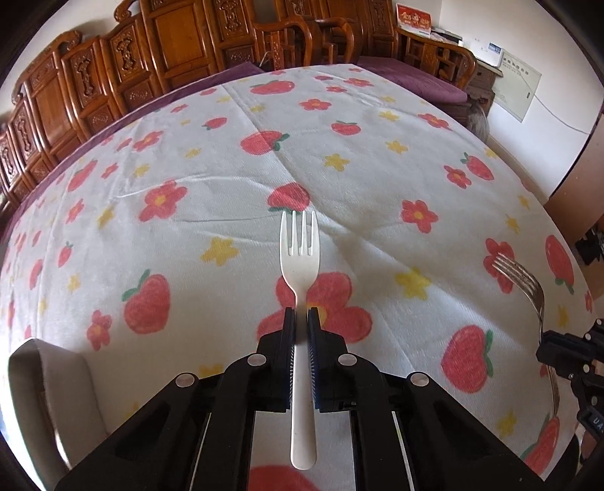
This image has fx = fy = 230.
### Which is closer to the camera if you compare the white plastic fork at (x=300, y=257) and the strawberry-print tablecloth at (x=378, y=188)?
The white plastic fork

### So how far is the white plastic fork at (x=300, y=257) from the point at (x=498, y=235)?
About 19.6 centimetres

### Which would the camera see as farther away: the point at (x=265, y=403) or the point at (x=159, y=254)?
The point at (x=159, y=254)

